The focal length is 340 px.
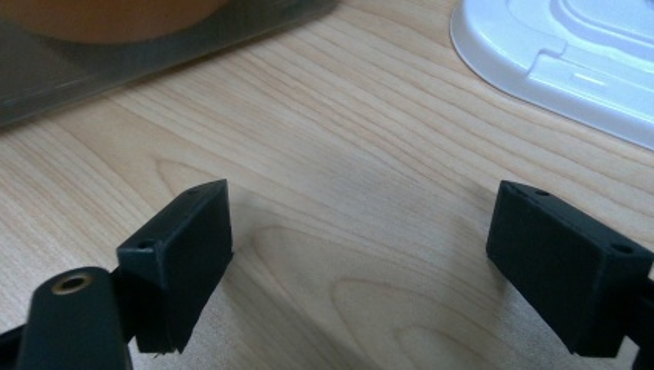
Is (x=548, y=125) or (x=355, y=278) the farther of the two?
(x=548, y=125)

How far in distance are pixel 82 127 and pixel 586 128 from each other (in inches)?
7.47

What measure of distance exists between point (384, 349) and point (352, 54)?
0.11 m

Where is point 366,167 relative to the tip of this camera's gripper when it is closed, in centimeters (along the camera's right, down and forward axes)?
(0.5, -1.3, 0.4)

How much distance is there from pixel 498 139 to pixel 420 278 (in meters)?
0.06

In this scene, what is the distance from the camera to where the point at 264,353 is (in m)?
0.09

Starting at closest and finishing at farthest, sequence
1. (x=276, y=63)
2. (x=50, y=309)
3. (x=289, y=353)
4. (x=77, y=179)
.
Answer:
(x=50, y=309)
(x=289, y=353)
(x=77, y=179)
(x=276, y=63)

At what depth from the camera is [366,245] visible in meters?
0.10

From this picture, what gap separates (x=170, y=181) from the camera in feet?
0.38

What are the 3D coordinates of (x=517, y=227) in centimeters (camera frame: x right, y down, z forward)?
(4.5, 1.0, 7.8)

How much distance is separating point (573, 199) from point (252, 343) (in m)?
0.11

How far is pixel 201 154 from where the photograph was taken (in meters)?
0.12

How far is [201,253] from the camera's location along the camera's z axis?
74mm

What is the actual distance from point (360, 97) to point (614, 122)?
3.55 inches

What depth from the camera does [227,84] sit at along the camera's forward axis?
137 mm

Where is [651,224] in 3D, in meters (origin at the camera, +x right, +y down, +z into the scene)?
(0.101, 0.012, 0.103)

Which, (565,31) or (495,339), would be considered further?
(565,31)

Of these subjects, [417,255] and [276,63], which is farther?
[276,63]

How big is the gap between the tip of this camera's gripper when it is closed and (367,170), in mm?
13

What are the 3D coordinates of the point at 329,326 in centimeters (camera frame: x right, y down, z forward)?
(0.1, 3.9, 9.2)

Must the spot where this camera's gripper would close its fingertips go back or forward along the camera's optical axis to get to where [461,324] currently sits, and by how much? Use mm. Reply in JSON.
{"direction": "back", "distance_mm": 21}

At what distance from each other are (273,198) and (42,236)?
75 millimetres

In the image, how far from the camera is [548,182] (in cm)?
11.1

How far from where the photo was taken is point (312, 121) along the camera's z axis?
12.7 cm

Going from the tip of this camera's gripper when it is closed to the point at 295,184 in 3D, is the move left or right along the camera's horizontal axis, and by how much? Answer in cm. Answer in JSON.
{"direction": "left", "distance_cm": 1.9}

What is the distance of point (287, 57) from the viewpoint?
0.14 metres

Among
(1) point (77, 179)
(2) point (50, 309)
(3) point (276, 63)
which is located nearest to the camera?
(2) point (50, 309)
